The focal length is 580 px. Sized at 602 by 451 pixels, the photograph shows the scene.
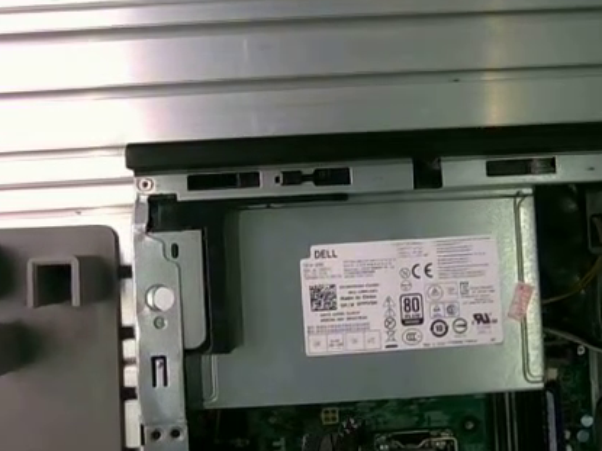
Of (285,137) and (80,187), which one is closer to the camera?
(285,137)

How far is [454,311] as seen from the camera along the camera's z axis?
0.223m

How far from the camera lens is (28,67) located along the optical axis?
380 millimetres

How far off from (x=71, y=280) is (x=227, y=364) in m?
0.186

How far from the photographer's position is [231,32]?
385 millimetres

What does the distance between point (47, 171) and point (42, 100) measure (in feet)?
0.156

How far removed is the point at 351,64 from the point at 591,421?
0.275 metres

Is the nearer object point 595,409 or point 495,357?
point 495,357

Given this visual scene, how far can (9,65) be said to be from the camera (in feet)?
1.244

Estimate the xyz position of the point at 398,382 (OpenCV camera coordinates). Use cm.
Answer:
(3.8, 6.1, 22.1)

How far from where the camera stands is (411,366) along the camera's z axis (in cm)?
22.2

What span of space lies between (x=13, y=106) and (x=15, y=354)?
0.162 meters

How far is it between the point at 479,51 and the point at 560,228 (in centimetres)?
13.1

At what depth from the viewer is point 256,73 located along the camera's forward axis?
0.384 m

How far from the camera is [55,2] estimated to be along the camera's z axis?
38.2 centimetres

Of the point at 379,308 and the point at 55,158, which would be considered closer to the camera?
the point at 379,308

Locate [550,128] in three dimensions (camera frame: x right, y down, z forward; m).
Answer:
(0.094, -0.037, 0.217)

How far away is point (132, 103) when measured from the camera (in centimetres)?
38.1

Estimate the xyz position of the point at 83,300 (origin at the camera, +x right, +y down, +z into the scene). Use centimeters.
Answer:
(-12.8, 4.4, 33.5)

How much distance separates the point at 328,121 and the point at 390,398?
21.3 centimetres

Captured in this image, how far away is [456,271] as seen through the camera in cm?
22.3
